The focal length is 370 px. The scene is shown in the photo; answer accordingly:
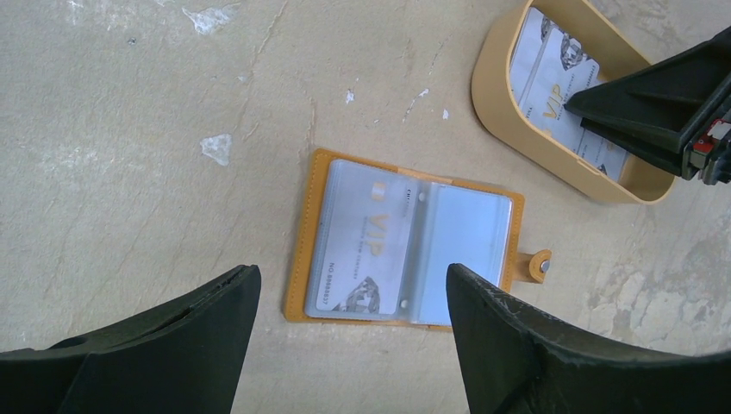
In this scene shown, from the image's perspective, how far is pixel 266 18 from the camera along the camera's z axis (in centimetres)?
21.1

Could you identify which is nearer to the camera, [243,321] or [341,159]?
[243,321]

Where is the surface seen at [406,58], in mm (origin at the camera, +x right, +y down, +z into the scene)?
(24, -101, 246)

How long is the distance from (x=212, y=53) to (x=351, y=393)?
8.72 inches

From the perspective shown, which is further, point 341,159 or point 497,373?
point 341,159

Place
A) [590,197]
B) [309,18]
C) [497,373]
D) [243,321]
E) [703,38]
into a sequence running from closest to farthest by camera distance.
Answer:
[497,373], [243,321], [309,18], [590,197], [703,38]

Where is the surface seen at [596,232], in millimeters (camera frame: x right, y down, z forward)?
(198, 19, 323)

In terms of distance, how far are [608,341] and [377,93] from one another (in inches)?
7.76

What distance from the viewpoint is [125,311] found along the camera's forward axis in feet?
0.622

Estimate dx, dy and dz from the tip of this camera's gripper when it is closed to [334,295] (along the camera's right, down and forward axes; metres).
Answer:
(-0.014, 0.025, 0.071)

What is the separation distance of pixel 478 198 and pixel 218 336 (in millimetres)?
194

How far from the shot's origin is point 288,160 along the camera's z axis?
219mm

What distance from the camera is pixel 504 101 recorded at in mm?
232

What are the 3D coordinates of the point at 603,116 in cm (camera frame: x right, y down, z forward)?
(15.8, -6.4, 25.0)

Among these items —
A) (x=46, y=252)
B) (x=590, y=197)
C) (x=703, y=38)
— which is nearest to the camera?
(x=46, y=252)

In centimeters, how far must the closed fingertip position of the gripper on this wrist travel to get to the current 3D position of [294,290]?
7.9

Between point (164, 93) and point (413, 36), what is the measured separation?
0.516ft

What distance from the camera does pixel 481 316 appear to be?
104 mm

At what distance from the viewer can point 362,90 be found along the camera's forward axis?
0.771ft

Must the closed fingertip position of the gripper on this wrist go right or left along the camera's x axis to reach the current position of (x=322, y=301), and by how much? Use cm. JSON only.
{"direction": "left", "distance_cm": 2.0}

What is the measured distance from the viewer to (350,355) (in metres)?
0.239

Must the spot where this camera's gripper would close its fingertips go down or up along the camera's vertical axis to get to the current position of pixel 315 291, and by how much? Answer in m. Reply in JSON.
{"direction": "down", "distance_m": 0.022}

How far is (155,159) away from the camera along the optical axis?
0.192 meters

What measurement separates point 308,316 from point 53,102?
0.552ft

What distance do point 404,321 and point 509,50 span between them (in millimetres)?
182

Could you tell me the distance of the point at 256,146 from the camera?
21.2 centimetres

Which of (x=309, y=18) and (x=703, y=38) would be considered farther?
(x=703, y=38)
